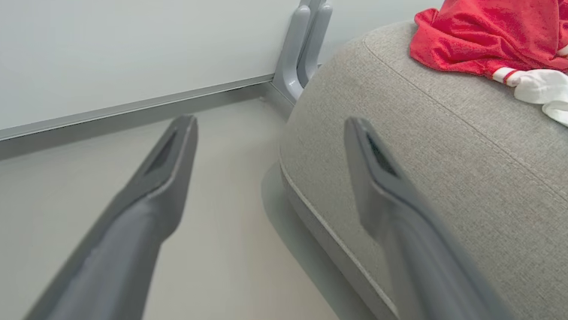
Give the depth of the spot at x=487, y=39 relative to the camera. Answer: ~37.1 cm
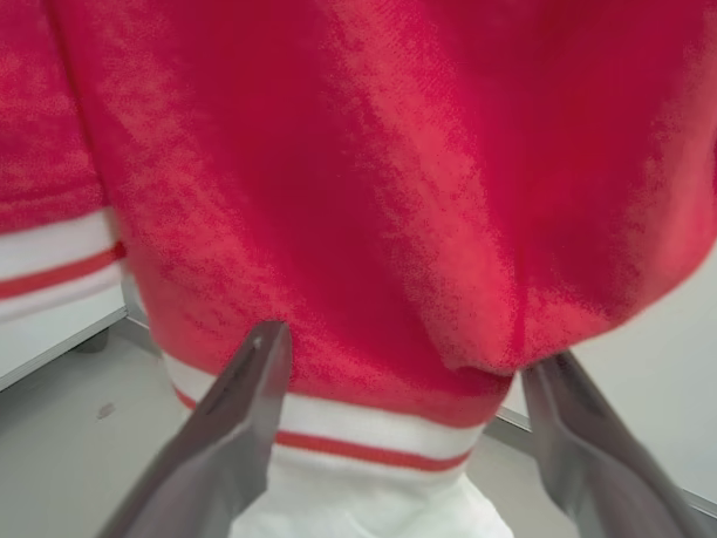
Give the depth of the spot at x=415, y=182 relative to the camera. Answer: ~9.4 cm
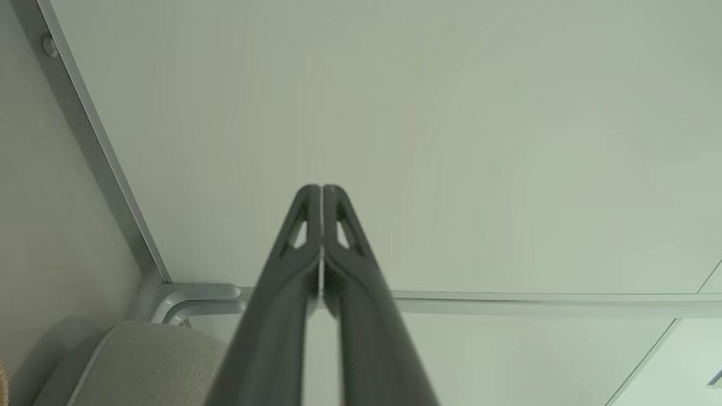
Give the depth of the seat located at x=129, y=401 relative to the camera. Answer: ~54.5 cm
